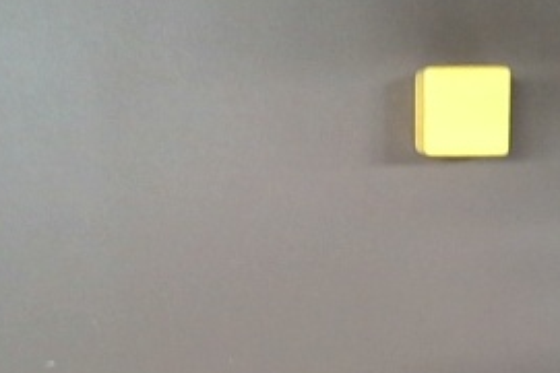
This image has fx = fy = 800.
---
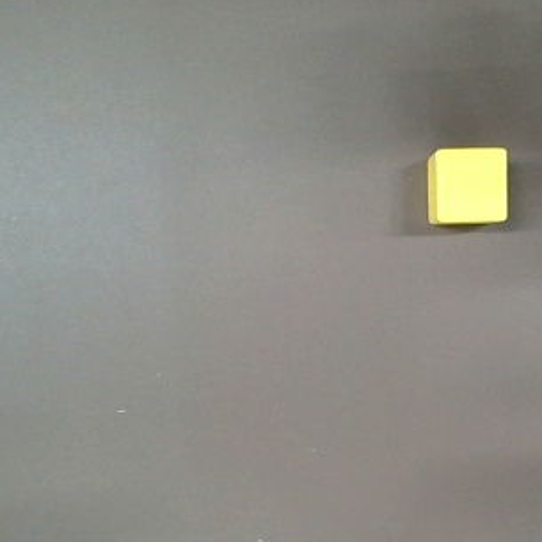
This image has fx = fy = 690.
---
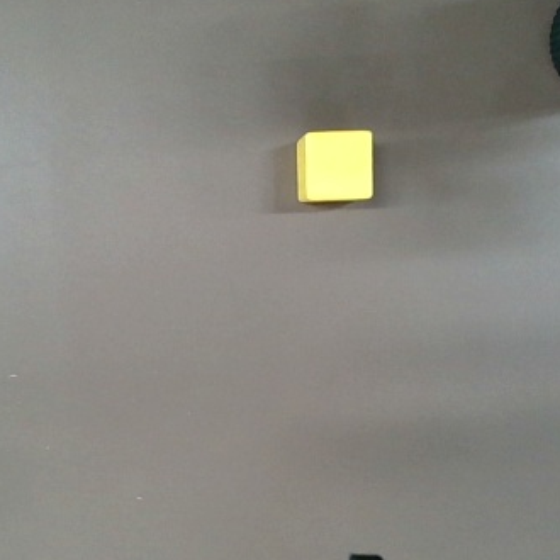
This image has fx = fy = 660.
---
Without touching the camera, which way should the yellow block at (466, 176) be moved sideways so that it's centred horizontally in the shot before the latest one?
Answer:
left
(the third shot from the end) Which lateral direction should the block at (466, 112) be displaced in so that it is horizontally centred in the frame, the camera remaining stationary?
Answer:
left
